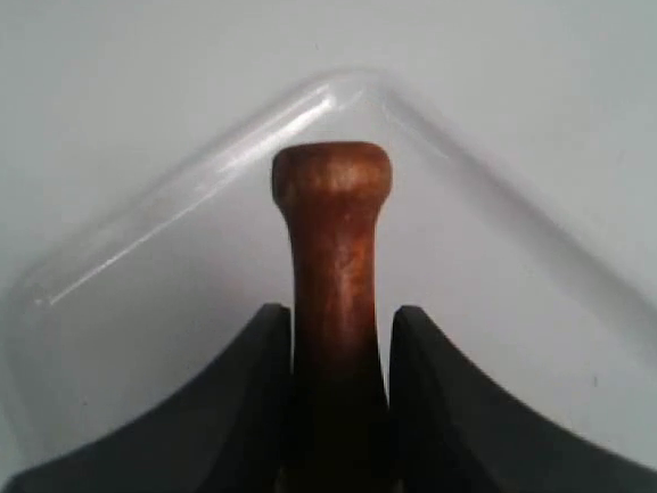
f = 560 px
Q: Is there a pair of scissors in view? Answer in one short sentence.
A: No, there are no scissors in view.
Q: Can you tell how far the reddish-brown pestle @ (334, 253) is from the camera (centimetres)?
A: roughly 10.3 cm
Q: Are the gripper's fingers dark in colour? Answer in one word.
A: Yes
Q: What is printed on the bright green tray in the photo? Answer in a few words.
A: The tray is whitish, not green.
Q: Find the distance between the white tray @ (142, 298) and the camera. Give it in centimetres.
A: roughly 22.6 cm
